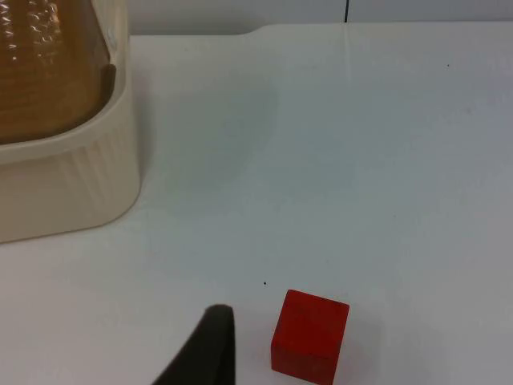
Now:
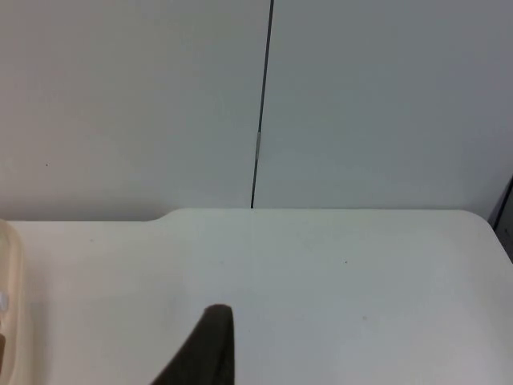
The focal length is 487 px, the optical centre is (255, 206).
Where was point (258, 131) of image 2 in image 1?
out of view
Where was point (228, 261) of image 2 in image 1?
[320, 65]
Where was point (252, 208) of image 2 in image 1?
[345, 22]
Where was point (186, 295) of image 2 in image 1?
[278, 91]
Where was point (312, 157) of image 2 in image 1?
out of view
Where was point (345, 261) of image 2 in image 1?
[447, 65]
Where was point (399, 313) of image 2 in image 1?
[506, 106]
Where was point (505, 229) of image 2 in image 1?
out of view
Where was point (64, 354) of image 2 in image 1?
[166, 131]
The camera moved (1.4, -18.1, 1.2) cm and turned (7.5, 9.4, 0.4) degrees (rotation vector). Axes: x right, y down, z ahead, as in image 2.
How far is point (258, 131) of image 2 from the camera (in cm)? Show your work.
In image 1: out of view, so can't triangulate
Depth by eye ≈ 67.8 cm
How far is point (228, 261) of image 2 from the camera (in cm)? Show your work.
In image 1: (320, 65)
Lens distortion: small
Without the rotation = (320, 65) rotated by (-7.5, -9.4, -0.4) degrees = (238, 133)
Shift in y = 133 - 261 = -128 px
Pixels from centre = 133 - 206 = -73 px
Depth = (focal length · move down - pixels from centre · move ahead) / shift = (487 · (-18.1) - (-73) · 1.2) / (-128) = (-8814.7 - (-87.6)) / (-128) = -8727.1 / (-128) = 68.2 cm
